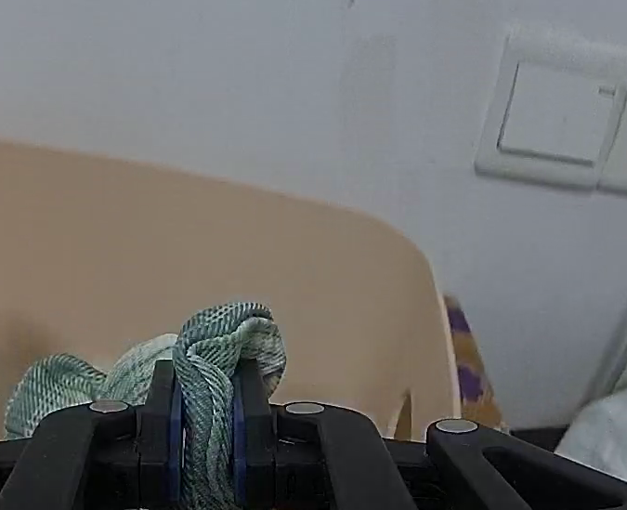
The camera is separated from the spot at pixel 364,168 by 40.0 centimeters.
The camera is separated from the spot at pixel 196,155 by 38.4 centimeters.
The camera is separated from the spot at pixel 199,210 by 28.8 centimeters.
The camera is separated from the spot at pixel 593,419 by 38.5 centimeters.
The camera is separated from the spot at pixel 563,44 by 36.8 centimeters.
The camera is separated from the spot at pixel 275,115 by 37.6 centimeters.
